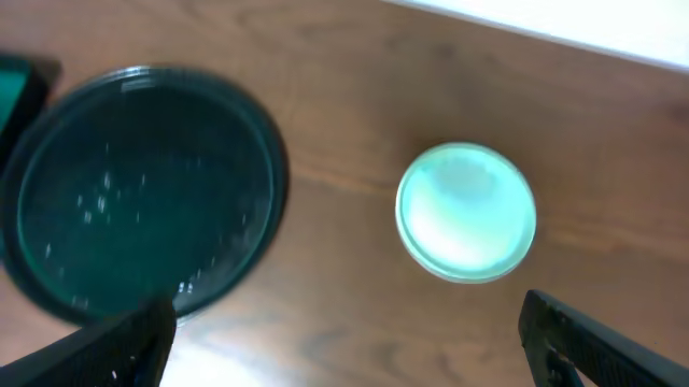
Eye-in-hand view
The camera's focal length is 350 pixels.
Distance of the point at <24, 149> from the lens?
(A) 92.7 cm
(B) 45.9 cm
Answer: B
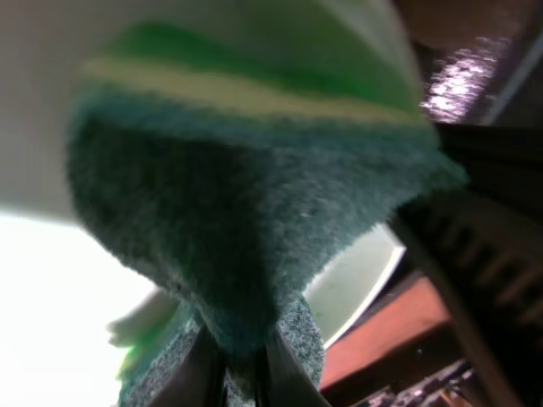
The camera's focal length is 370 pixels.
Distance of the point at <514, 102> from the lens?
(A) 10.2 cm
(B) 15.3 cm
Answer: B
